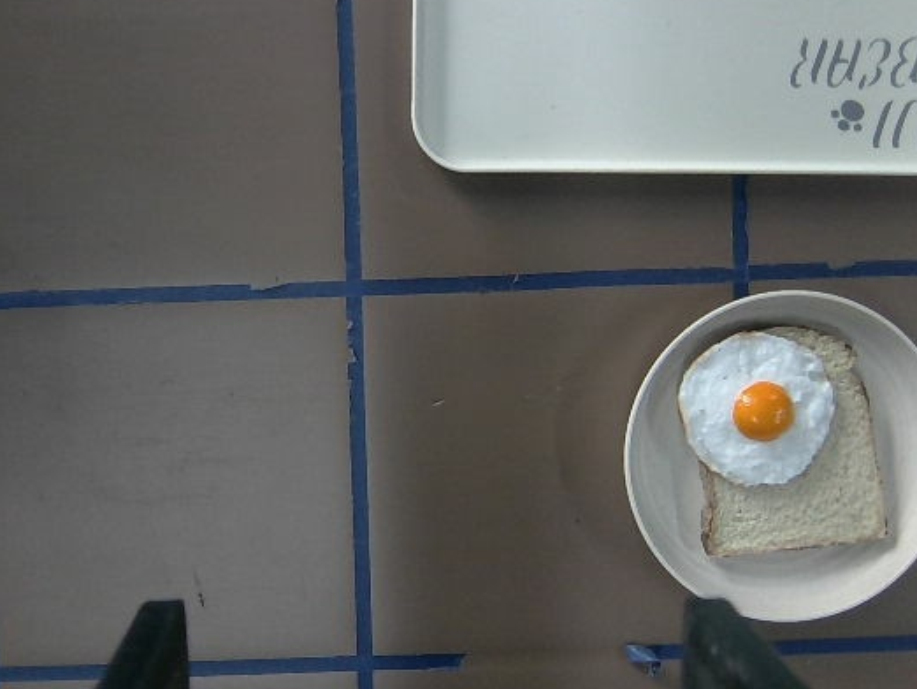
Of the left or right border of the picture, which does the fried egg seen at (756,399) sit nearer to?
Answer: Right
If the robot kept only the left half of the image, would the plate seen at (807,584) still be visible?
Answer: No
